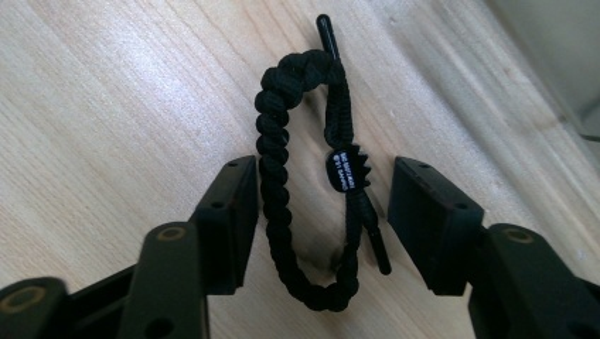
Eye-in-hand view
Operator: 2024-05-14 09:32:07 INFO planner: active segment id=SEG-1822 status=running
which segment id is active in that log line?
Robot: SEG-1822
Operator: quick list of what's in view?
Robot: Black braided cord loop, gripper fingers, wood-grain surface
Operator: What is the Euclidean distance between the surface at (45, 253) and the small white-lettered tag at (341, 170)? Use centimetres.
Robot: 11.6 centimeters
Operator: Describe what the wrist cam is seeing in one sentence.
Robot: A black braided cord loop with a small white-lettered slider lies on a light wood-grain surface between two black gripper fingers.
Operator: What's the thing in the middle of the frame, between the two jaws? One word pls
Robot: Bracelet
